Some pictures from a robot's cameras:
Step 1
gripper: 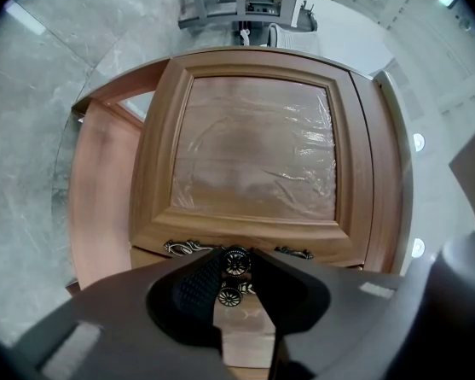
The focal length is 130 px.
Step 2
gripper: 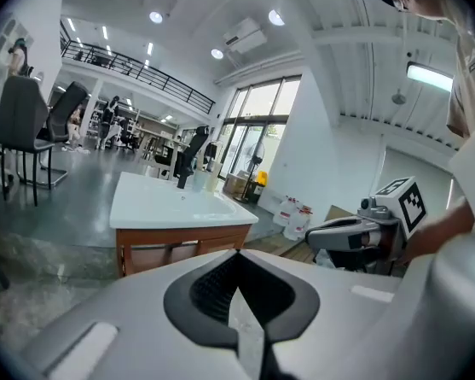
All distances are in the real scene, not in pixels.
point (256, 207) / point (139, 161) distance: 239.0 centimeters
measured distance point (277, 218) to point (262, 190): 104.9 centimeters
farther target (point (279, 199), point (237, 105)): Point (237, 105)
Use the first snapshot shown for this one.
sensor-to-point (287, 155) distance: 13.2 centimeters
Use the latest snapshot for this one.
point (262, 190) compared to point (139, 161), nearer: Point (139, 161)
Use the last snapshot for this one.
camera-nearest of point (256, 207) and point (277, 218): Point (277, 218)
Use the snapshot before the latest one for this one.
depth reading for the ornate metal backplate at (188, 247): 11.9 centimeters
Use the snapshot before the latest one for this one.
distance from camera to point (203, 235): 12.3 centimeters
